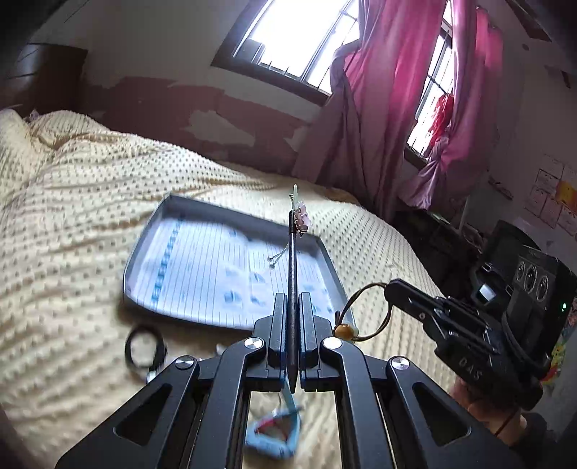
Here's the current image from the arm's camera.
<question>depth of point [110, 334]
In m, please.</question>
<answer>Roughly 0.166 m from the viewpoint.</answer>
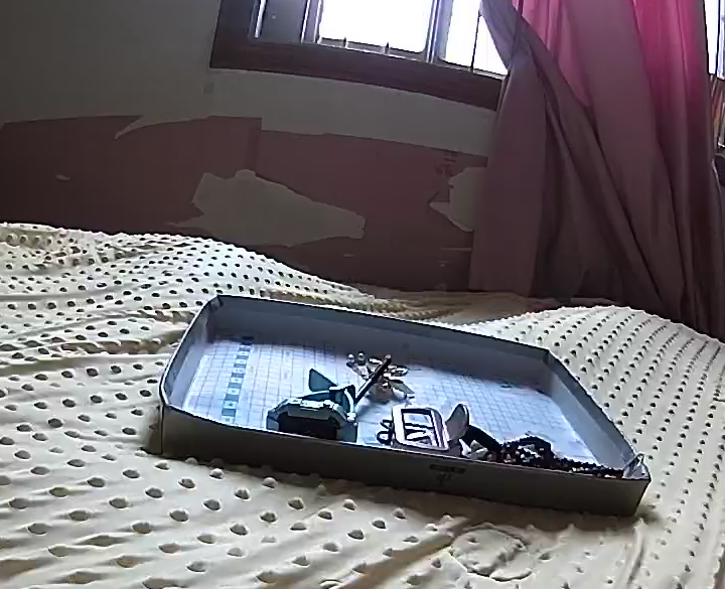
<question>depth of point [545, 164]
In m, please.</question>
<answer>Roughly 1.309 m from the viewpoint.</answer>
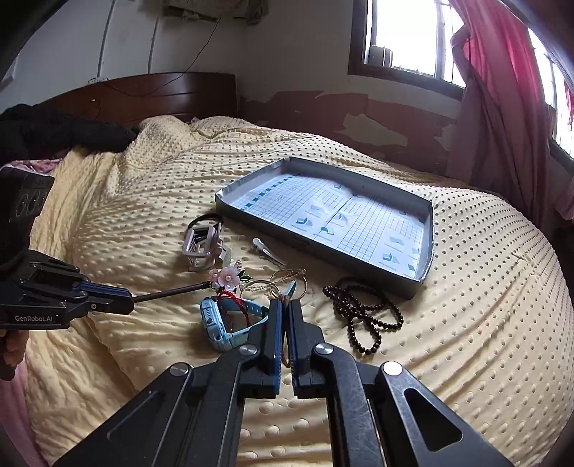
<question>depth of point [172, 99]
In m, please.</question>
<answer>Roughly 0.988 m from the viewpoint.</answer>
